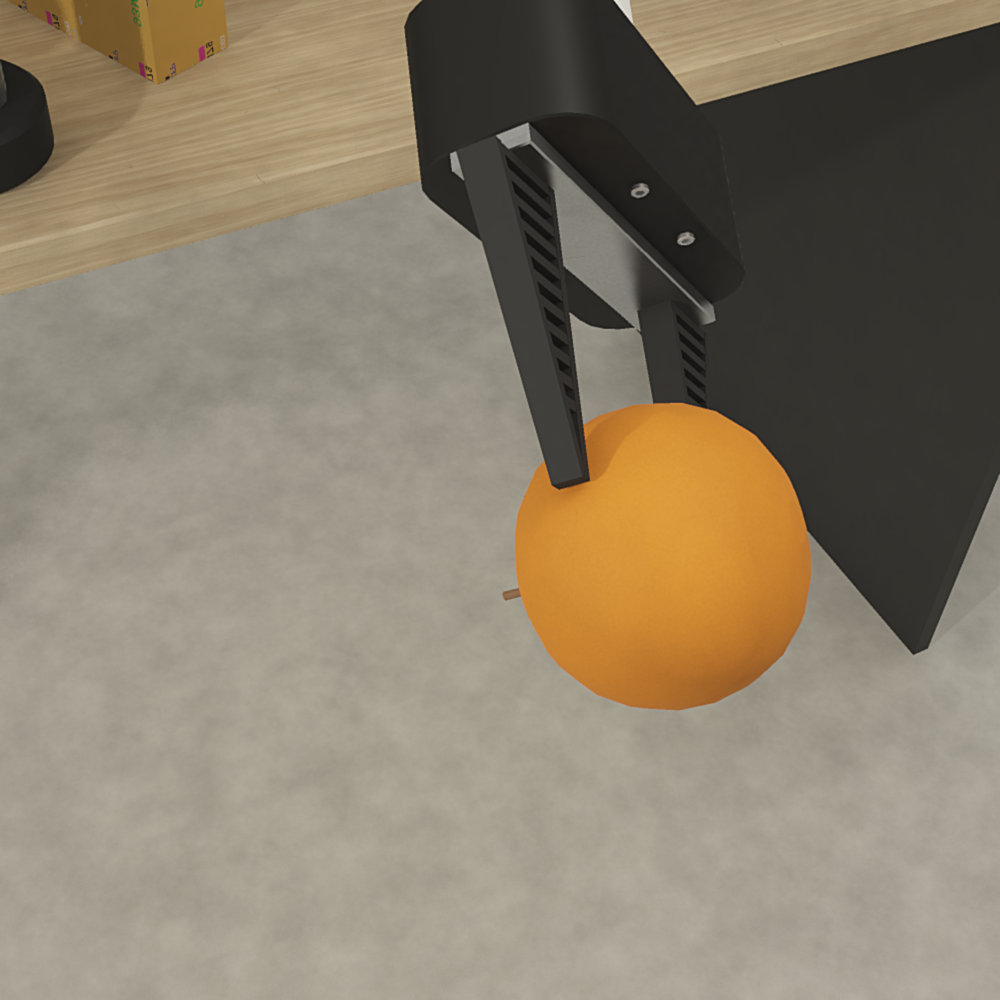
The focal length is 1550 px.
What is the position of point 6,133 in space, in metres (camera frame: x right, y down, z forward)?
(-0.255, -0.189, 0.800)

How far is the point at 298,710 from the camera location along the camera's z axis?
1.58 meters

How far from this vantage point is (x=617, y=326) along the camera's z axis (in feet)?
1.65

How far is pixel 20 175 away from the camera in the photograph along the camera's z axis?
0.82 meters

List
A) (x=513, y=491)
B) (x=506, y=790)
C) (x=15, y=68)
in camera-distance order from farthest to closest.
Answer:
(x=513, y=491)
(x=506, y=790)
(x=15, y=68)

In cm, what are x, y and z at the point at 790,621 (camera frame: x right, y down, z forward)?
(7.3, 3.1, 39.0)

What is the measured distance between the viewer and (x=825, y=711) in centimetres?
161.3

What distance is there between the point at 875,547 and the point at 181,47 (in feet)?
3.34

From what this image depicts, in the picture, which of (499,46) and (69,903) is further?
(69,903)

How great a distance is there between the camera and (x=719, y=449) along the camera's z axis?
1.257ft

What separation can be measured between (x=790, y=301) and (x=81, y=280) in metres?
0.93

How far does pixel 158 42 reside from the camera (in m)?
0.88

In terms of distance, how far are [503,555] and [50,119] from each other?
96.8 cm

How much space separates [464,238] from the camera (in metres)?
2.12

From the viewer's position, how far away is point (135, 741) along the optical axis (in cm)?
155.2

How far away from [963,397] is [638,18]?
0.63 meters

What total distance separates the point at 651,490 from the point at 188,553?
4.593 feet

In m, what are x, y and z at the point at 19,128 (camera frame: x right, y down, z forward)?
(-0.249, -0.193, 0.805)

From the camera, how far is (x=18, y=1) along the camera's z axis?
37.00 inches

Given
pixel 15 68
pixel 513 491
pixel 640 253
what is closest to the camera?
pixel 640 253

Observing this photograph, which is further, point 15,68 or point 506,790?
point 506,790

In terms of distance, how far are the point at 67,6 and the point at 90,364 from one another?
1.05 m
